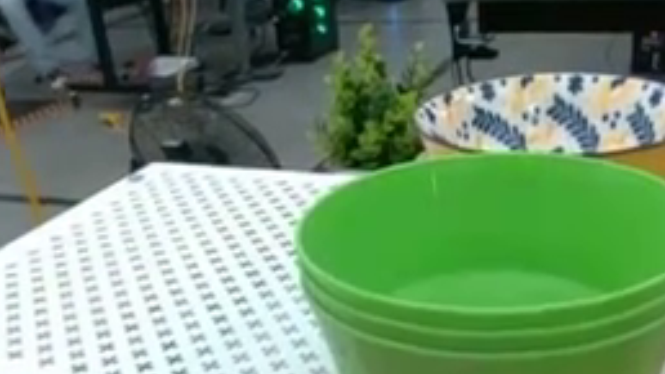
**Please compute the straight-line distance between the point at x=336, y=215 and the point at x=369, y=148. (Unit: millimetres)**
Around 447 millimetres

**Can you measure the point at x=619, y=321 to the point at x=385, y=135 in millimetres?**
Around 524 millimetres

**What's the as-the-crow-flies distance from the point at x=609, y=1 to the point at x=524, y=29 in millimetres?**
Around 126 millimetres

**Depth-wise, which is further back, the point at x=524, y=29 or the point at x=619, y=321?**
The point at x=524, y=29

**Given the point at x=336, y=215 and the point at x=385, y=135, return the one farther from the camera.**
The point at x=385, y=135

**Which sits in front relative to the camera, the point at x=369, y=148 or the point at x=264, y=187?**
The point at x=264, y=187

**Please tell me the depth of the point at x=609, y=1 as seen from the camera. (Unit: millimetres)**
Around 1082 millimetres

